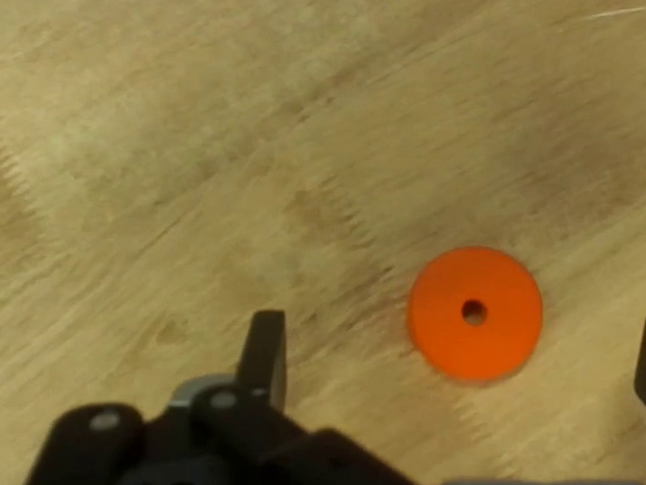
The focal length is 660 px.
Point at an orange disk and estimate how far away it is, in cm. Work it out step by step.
Location: (474, 345)
Edges: (405, 314), (543, 314)
Size in the image = 543 - 405 = 138 px
Actual size ~ 3.9 cm
Depth = focal length * actual size / size in the image = 660 * 3.9 / 138 = 18.7 cm
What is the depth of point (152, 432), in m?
0.11
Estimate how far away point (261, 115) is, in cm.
20.5
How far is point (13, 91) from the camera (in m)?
0.21
